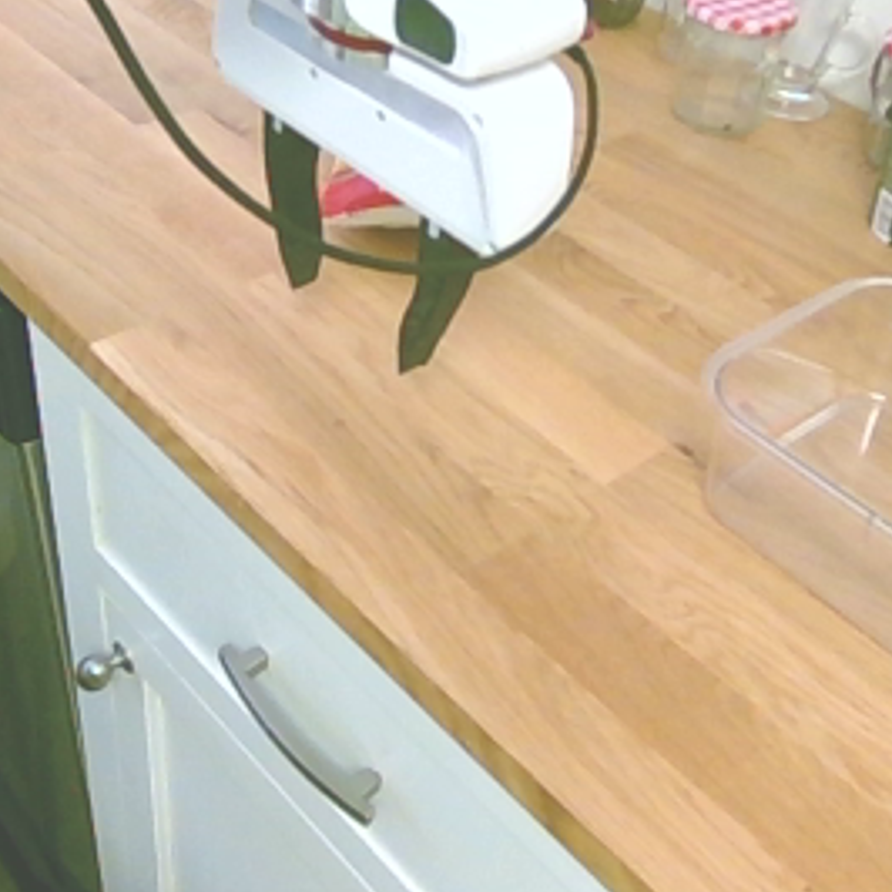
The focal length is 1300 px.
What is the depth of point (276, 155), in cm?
63.4
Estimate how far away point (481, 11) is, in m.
0.487
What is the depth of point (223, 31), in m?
0.615
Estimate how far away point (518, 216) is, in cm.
52.5
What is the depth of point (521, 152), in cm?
51.0
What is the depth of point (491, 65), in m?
0.487
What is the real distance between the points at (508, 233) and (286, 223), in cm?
16.4
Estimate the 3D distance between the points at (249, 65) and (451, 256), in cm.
13.6
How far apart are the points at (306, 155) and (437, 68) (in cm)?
13.8
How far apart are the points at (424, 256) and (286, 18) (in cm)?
12.3
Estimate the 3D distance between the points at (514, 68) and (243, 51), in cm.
17.0
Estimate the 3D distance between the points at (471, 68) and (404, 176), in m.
0.084
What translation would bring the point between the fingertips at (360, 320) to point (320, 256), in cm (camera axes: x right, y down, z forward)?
-2.2, -3.3, 1.6
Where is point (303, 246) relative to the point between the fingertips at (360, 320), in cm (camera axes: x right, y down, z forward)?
-2.9, -3.7, 0.3
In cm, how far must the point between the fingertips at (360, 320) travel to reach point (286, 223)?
6.1
